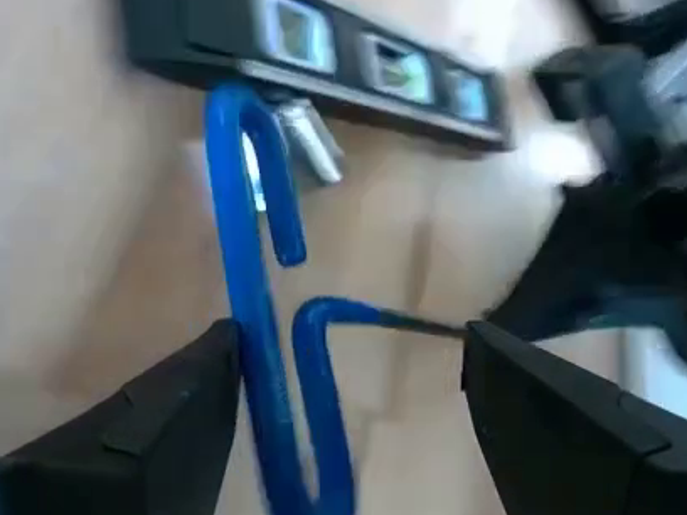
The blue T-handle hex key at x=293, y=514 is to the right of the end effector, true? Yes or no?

No.

